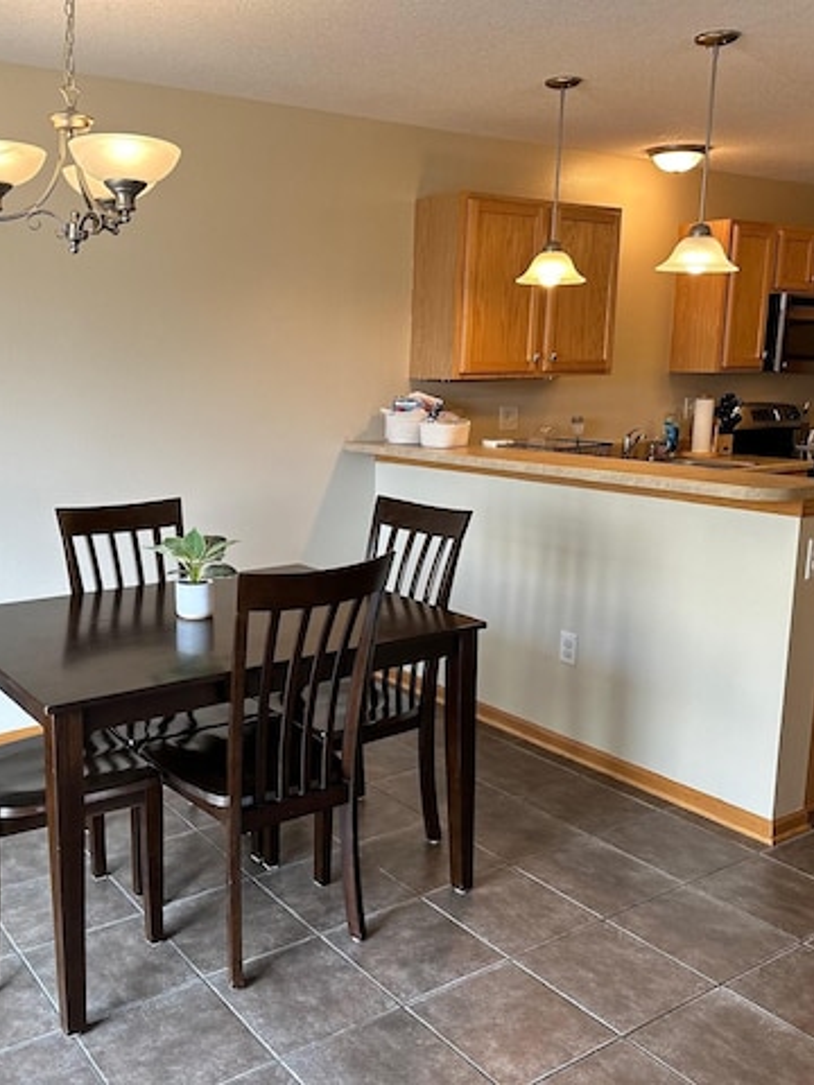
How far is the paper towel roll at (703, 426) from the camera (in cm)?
547.7
